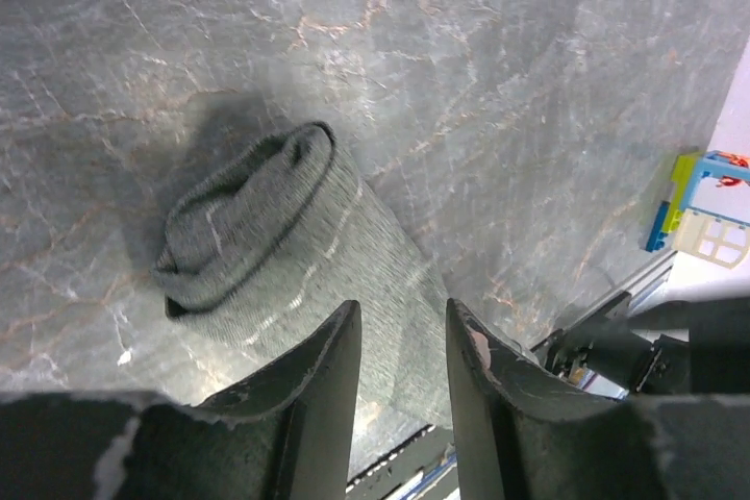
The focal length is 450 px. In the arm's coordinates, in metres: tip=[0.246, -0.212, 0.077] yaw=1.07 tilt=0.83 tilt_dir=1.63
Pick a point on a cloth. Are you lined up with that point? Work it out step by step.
Cloth: at (288, 244)
Spot straight below the gripper: (333, 266)
Offset right in the image ≈ -0.019 m
Offset up in the image ≈ 0.017 m
Image right, in the arm's axes = (cos(yaw), sin(yaw)) = (cos(1.07), sin(1.07)) = (0.480, 0.877)
Image up, in the arm's axes = (-sin(yaw), cos(yaw)) = (-0.877, 0.480)
Move = offset right · image right + offset up · image up = -0.019 · (0.480, 0.877) + 0.017 · (-0.877, 0.480) = (-0.024, -0.009) m
Target = tip + move = (0.246, -0.212) + (-0.024, -0.009) = (0.222, -0.221) m
Distance to move = √((-0.024)² + (-0.009)²) = 0.026 m
Lined up (within 0.02 m)? 0.026 ≥ 0.02, so no
